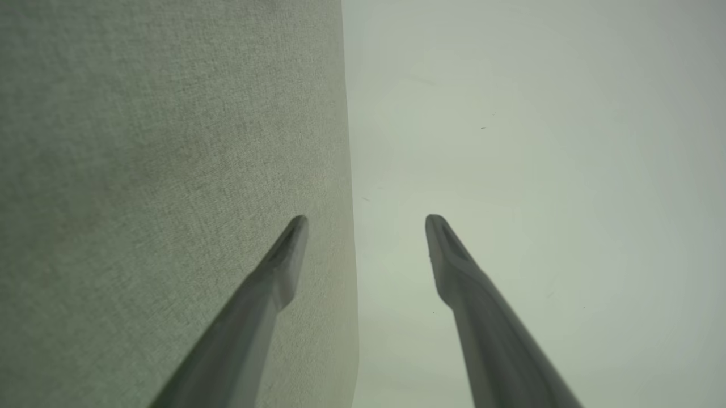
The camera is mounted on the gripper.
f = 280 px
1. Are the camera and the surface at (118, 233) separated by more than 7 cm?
yes
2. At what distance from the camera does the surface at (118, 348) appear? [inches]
4.4 in
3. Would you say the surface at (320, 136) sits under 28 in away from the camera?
yes
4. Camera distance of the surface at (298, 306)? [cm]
27.2 cm
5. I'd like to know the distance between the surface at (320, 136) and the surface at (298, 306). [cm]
18.8 cm
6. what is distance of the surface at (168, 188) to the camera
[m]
0.125 m
